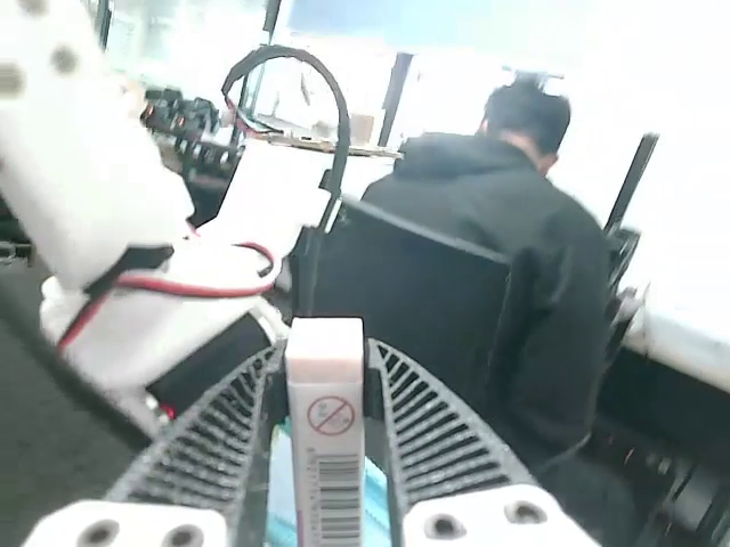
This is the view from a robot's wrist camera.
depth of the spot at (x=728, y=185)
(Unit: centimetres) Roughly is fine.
165 cm

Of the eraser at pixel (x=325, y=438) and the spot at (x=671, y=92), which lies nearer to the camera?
The eraser at pixel (x=325, y=438)

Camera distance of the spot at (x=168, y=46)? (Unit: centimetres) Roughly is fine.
297 cm

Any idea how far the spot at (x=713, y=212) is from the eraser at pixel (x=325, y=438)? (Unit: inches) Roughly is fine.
76 in

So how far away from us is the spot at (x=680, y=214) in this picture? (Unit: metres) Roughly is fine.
1.73 m

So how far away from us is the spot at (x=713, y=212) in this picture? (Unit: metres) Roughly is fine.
1.67 m

